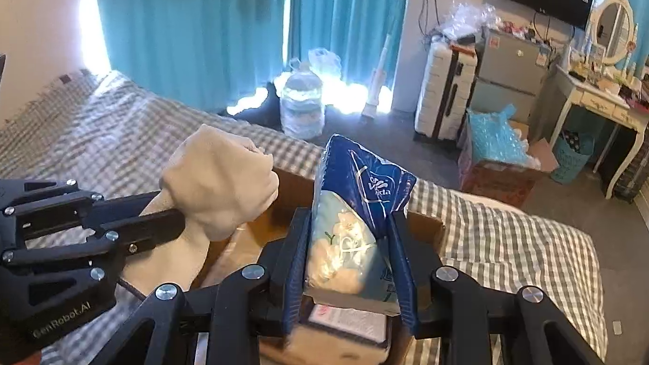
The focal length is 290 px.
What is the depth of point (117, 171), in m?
0.42
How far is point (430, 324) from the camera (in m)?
0.06
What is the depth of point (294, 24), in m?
2.12
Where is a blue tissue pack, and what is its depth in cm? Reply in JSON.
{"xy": [359, 188], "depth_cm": 12.0}
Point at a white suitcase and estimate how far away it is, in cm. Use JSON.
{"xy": [451, 70], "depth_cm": 153.5}
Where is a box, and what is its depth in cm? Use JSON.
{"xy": [296, 190], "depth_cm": 33.5}
